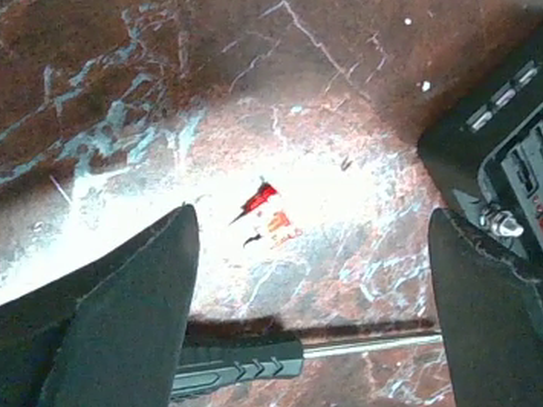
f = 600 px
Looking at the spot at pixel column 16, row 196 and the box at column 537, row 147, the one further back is the box at column 537, row 147.
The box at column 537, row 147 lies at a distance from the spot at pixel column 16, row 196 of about 17.1cm.
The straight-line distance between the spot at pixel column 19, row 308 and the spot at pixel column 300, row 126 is 11.9cm.
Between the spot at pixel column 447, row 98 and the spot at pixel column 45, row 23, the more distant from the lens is the spot at pixel column 447, row 98.
